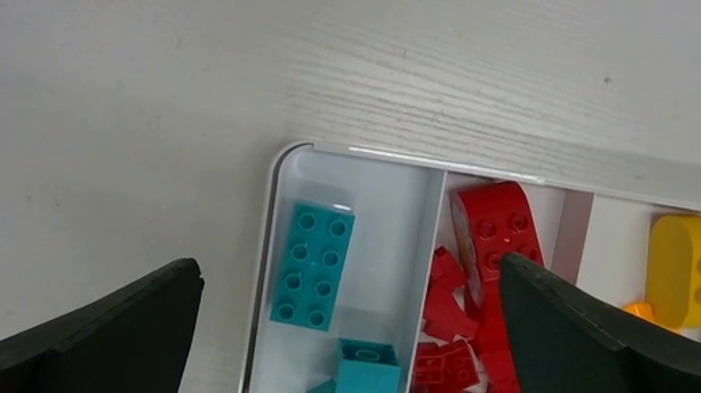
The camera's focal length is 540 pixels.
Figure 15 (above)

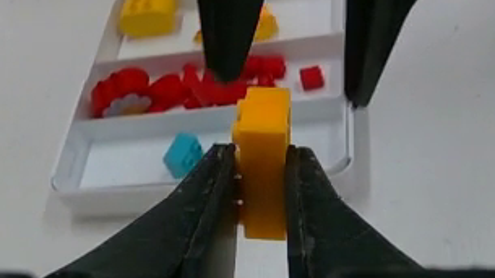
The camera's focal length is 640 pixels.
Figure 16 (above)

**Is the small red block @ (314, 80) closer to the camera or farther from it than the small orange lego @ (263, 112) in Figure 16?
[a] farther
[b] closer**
a

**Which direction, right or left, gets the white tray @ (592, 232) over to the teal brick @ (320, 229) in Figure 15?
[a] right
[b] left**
b

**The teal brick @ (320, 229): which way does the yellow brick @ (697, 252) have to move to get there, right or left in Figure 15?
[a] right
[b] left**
b

